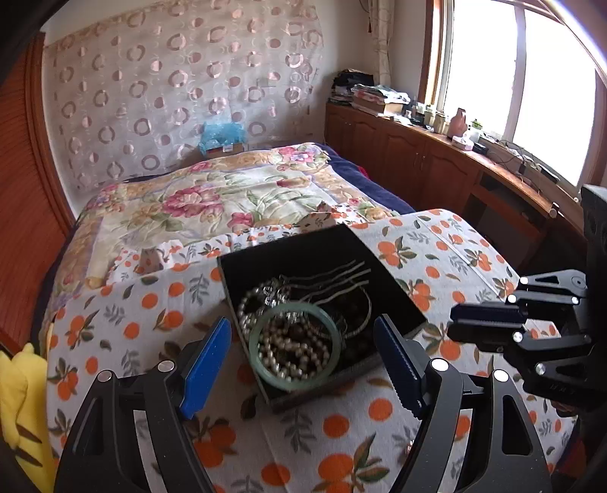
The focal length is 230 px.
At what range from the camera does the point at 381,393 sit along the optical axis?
16.5cm

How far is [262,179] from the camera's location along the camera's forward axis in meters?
1.023

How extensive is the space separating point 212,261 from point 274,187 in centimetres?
78.0

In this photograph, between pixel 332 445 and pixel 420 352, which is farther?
pixel 332 445

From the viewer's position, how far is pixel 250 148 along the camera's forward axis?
180.7 cm

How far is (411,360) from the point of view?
0.075 metres

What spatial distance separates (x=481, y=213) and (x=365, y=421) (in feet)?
5.511

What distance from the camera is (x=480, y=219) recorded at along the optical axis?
1.304 meters

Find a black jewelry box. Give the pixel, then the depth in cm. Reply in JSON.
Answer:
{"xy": [304, 246], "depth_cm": 21.8}

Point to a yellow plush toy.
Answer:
(15, 398)

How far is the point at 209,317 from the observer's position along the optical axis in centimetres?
20.7

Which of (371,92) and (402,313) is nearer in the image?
(402,313)

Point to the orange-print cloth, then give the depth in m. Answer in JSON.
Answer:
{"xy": [152, 322], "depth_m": 0.194}

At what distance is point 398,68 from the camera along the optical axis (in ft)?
4.509

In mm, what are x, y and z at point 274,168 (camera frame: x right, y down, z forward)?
(-143, -454, 1115)

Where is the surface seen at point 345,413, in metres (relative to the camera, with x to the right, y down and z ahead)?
(0.033, 0.123, 0.153)

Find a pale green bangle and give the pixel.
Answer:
(255, 346)

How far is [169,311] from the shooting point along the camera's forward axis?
0.206 m

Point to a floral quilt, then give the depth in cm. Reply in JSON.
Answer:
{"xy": [213, 193], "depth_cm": 93.0}

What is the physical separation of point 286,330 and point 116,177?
6.727ft

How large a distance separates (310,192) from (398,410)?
89.1 cm

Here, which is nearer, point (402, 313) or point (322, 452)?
point (322, 452)
